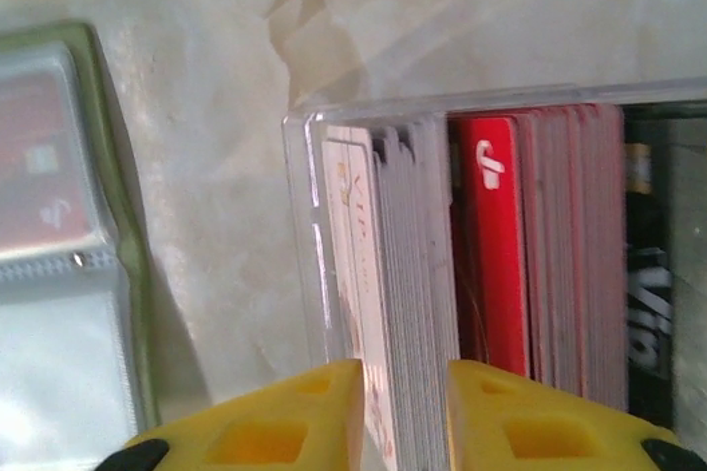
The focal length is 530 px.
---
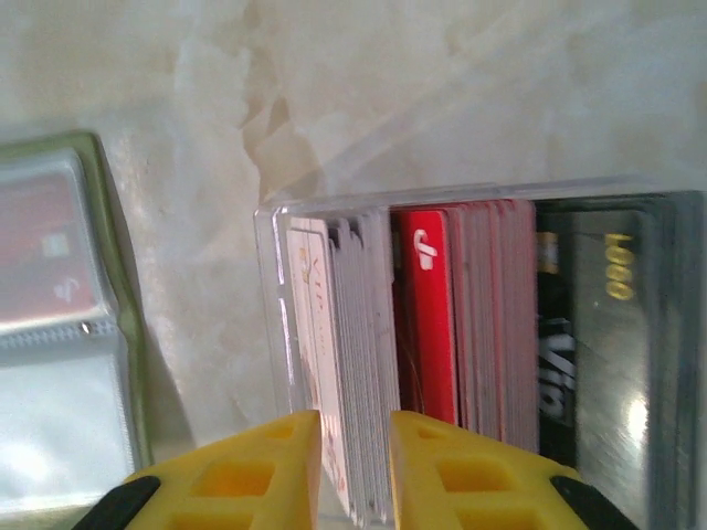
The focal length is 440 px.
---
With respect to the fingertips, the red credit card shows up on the left side of the frame.
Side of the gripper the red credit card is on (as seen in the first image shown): left
